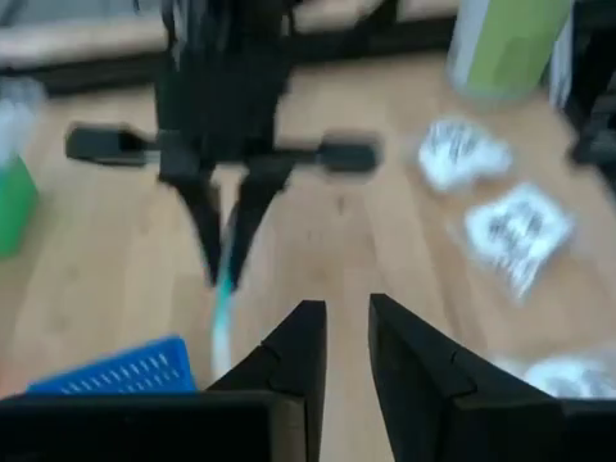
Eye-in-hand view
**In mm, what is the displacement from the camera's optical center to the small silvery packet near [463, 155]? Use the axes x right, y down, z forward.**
(150, -75, 394)

